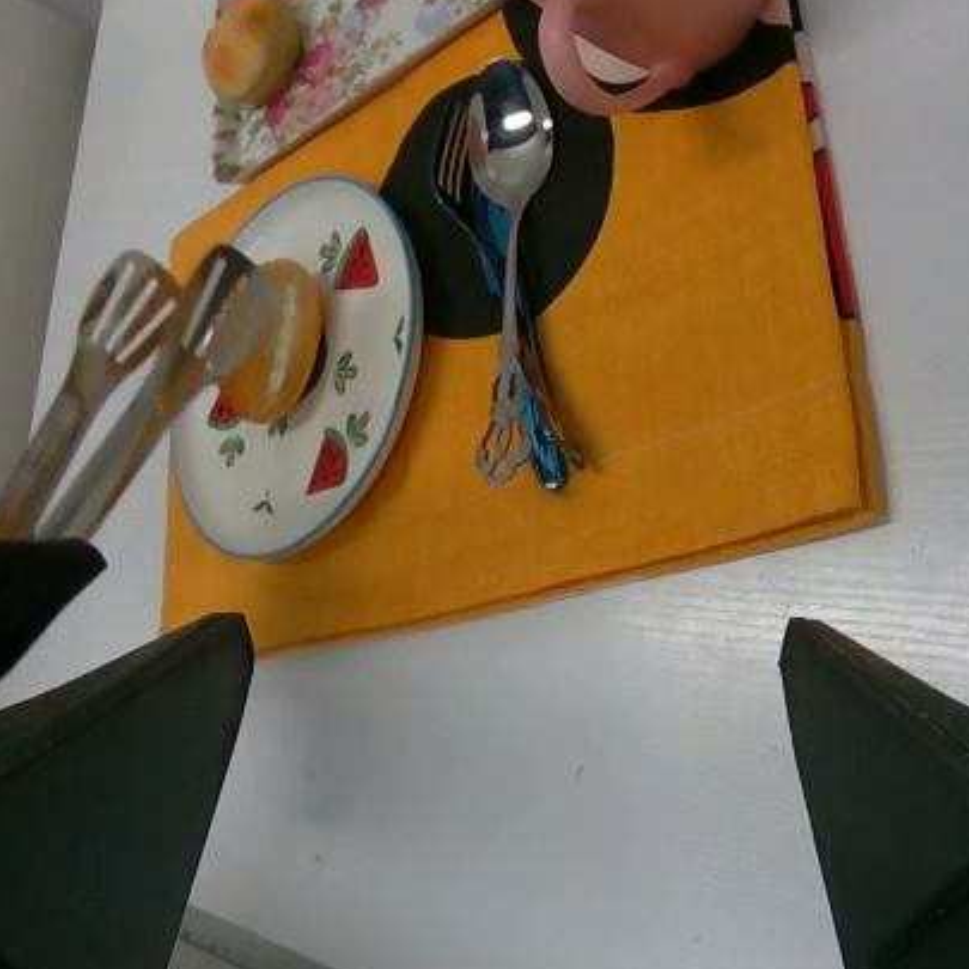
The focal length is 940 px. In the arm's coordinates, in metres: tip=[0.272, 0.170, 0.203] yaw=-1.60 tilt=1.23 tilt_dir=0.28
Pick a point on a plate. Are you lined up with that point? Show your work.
Plate: at (264, 489)
Where the gripper would land if lowered straight down: (923, 694)
Gap right in the image ≈ -0.325 m
Gap up in the image ≈ 0.116 m
Image right, in the arm's axes = (cos(yaw), sin(yaw)) = (cos(-1.60), sin(-1.60)) = (-0.029, -1.000)
Image up, in the arm's axes = (-sin(yaw), cos(yaw)) = (1.000, -0.029)
Move = gap right × image right + gap up × image up = -0.325 × (-0.029, -1.000) + 0.116 × (1.000, -0.029) = (0.125, 0.322) m
Target = tip + move = (0.272, 0.170) + (0.125, 0.322) = (0.397, 0.492) m
Distance to move = √(0.125² + 0.322²) = 0.345 m
Lined up (within 0.02 m)? 0.345 ≥ 0.02, so no
